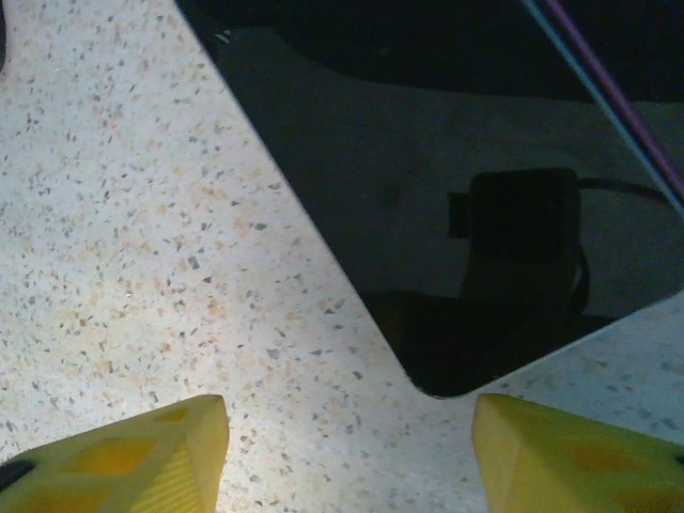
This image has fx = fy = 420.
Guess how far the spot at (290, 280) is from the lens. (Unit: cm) About 12.6 centimeters.
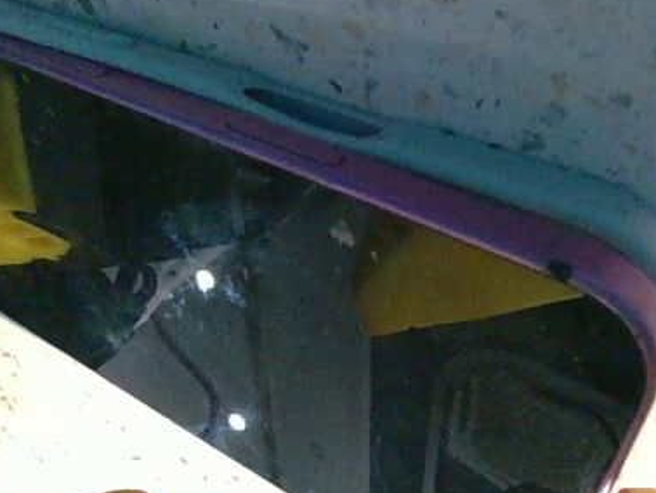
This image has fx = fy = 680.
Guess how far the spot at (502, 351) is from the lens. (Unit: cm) About 8.1 centimeters.
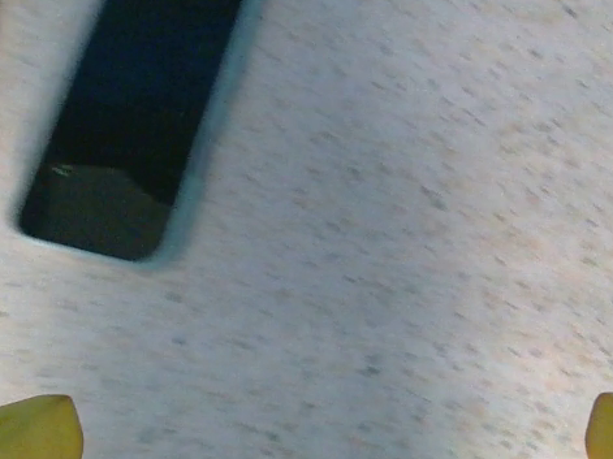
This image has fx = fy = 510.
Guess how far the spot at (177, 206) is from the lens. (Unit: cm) About 21.2 centimeters.
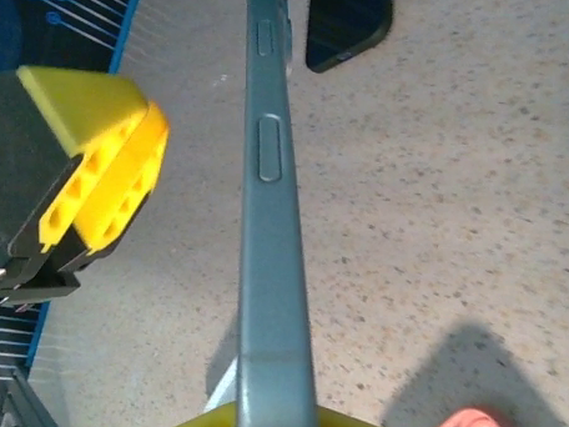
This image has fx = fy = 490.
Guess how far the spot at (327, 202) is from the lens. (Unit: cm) About 32.1 centimeters.
